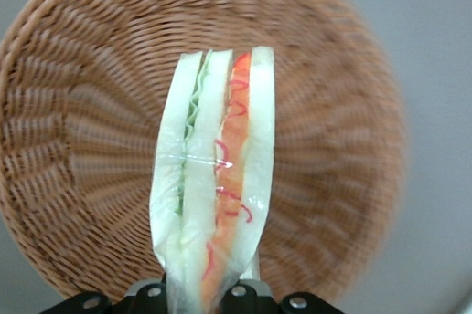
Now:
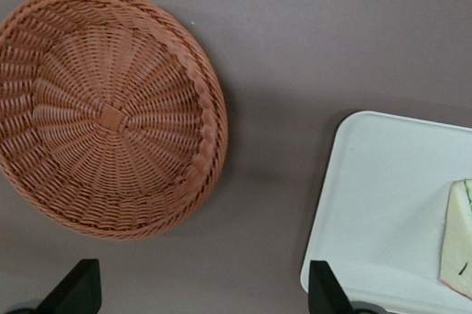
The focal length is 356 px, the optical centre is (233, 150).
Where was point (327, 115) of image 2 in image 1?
out of view
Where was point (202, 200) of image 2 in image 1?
out of view
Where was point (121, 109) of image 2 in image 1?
hidden
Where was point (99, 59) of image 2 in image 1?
hidden
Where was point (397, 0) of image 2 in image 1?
out of view
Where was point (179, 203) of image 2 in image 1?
out of view
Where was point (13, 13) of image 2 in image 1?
out of view
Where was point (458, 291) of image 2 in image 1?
out of view
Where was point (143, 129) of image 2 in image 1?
hidden
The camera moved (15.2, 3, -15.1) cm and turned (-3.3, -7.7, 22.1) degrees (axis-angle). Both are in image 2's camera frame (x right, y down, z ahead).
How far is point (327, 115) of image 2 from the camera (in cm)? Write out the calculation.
Same point in image 1: out of view, so can't triangulate
Estimated depth: about 42.0 cm
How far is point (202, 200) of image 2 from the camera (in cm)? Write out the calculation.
Same point in image 1: out of view, so can't triangulate
Estimated depth: about 40.7 cm
